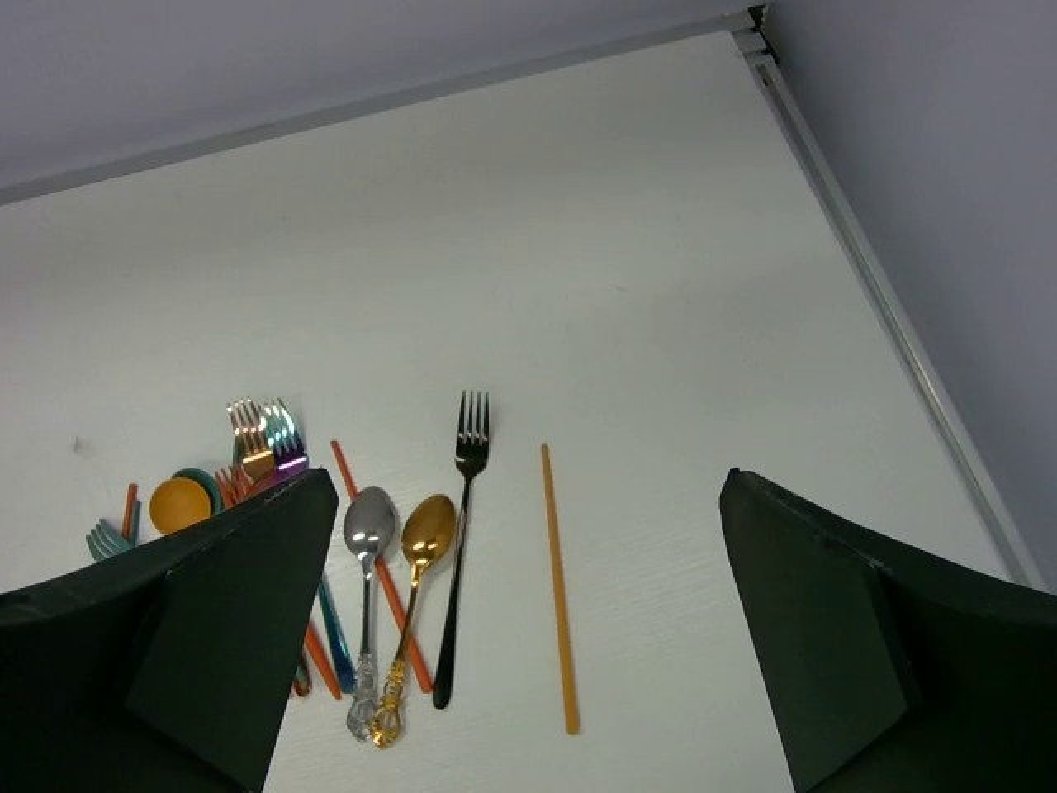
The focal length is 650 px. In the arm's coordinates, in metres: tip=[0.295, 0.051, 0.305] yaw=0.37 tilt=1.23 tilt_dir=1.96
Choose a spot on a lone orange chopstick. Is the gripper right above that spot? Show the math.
Lone orange chopstick: at (560, 585)
Where the gripper would land: (559, 593)
Offset right in the image ~ 0.001 m
Offset up in the image ~ 0.005 m
Image right, in the arm's axes = (cos(yaw), sin(yaw)) = (cos(0.37), sin(0.37)) = (0.932, 0.362)
Image up, in the arm's axes = (-sin(yaw), cos(yaw)) = (-0.362, 0.932)
Move = offset right * image right + offset up * image up = 0.001 * (0.932, 0.362) + 0.005 * (-0.362, 0.932) = (-0.001, 0.005) m
Target = tip + move = (0.295, 0.051) + (-0.001, 0.005) = (0.294, 0.056) m
Distance to move = sqrt((-0.001)**2 + 0.005**2) = 0.005 m
Lined up (within 0.02 m)? 0.005 < 0.02, so yes
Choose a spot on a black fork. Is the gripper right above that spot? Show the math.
Black fork: at (459, 547)
Where the gripper would land: (559, 593)
Offset right in the image ~ -0.067 m
Offset up in the image ~ 0.030 m
Image right, in the arm's axes = (cos(yaw), sin(yaw)) = (cos(0.37), sin(0.37)) = (0.932, 0.362)
Image up, in the arm's axes = (-sin(yaw), cos(yaw)) = (-0.362, 0.932)
Move = offset right * image right + offset up * image up = -0.067 * (0.932, 0.362) + 0.030 * (-0.362, 0.932) = (-0.073, 0.004) m
Target = tip + move = (0.295, 0.051) + (-0.073, 0.004) = (0.222, 0.055) m
Distance to move = sqrt((-0.073)**2 + 0.004**2) = 0.073 m
Lined up (within 0.02 m)? 0.073 >= 0.02, so no
